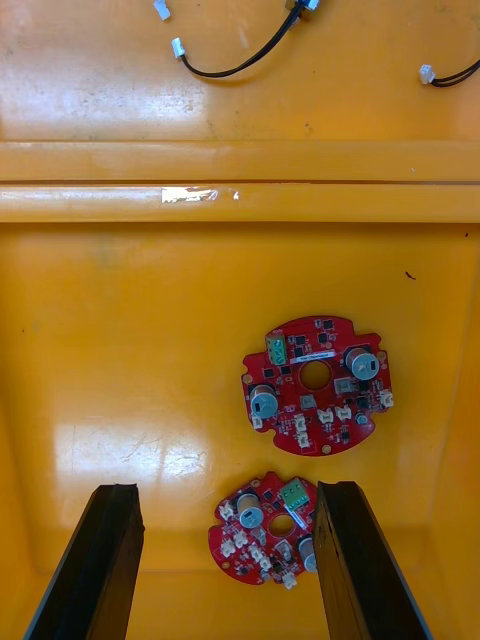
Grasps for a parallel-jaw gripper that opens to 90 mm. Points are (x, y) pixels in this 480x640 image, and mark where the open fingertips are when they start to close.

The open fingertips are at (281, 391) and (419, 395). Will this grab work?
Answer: No

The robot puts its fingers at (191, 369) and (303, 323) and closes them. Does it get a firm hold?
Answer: No

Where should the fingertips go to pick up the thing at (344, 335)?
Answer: [[251, 332], [282, 454]]

